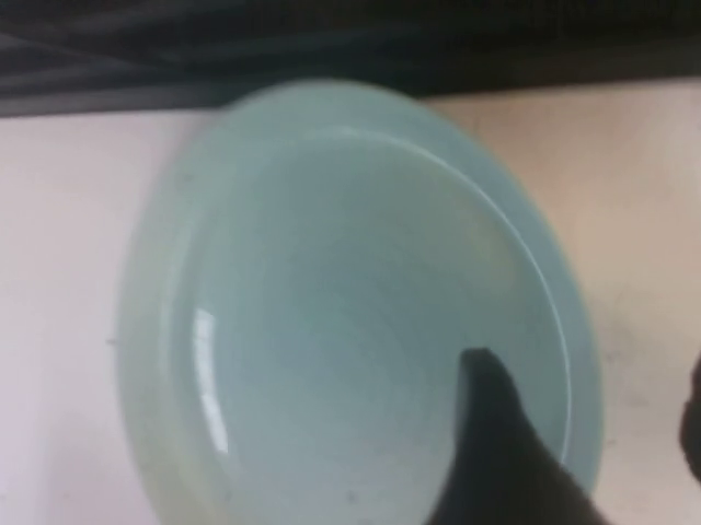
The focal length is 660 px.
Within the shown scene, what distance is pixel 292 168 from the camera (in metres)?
0.244

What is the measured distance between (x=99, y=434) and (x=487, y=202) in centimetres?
22.0

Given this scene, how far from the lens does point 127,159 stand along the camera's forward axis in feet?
0.979

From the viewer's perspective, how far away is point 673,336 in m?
0.177

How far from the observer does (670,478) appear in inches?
7.08

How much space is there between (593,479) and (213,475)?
153mm

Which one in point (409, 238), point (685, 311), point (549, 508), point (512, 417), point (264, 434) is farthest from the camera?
point (264, 434)

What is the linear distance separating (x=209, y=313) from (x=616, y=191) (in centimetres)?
16.2

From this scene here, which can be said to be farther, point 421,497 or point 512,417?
point 421,497

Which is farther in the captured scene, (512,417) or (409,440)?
(409,440)

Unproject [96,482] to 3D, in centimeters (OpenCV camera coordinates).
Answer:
(-11.7, 10.2, 31.8)

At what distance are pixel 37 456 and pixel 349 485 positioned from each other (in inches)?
7.74

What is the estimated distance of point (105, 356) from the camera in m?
0.312

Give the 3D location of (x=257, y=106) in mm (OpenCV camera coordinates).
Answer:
(-31, -61, 246)

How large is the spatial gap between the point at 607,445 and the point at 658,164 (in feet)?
0.260

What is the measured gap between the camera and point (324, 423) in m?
0.241

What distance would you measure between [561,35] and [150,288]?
0.655ft

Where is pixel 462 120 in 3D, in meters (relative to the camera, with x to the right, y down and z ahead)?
(0.037, -0.046, 0.205)

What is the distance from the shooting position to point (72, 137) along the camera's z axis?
1.054 feet

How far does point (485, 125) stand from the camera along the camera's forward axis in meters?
0.202

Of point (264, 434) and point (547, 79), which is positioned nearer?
point (547, 79)

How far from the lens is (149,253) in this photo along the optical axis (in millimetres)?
292

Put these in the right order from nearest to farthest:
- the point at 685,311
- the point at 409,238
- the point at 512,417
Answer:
1. the point at 512,417
2. the point at 685,311
3. the point at 409,238
